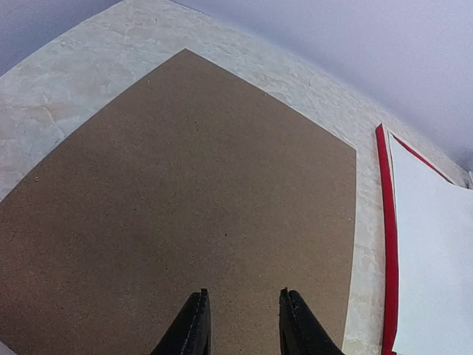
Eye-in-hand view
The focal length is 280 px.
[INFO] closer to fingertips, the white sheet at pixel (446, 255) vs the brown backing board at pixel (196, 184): The brown backing board.
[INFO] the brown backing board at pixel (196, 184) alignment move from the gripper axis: Left 4.1 cm, then down 4.2 cm.
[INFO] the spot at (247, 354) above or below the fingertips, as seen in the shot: Below.
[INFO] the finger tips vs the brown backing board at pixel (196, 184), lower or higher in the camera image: Lower.
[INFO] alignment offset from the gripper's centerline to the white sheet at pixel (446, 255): Right 33.0 cm, then down 20.3 cm.
